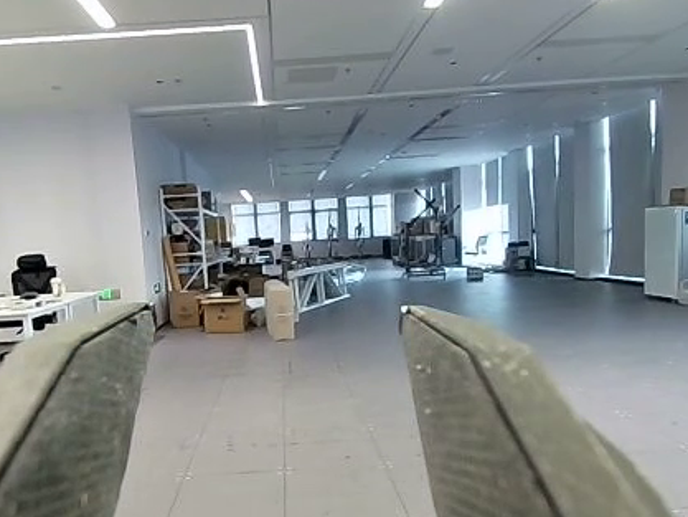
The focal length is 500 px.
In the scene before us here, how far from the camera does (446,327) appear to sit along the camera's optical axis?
8.1 cm

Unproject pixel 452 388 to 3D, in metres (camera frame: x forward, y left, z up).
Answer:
(0.076, -0.016, -0.020)

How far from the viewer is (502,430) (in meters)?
0.062

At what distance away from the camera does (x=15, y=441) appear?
5.2cm

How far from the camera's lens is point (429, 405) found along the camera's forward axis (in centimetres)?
8.4

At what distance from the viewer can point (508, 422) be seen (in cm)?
6.2

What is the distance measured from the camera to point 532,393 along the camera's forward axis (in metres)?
0.065

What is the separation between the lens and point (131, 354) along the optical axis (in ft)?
0.267

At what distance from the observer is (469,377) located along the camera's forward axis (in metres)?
0.070

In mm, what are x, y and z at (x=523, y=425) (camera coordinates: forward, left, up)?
(61, -21, -20)

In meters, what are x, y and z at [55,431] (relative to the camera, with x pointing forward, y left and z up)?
(0.058, 0.036, -0.022)

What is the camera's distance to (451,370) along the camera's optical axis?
0.248ft
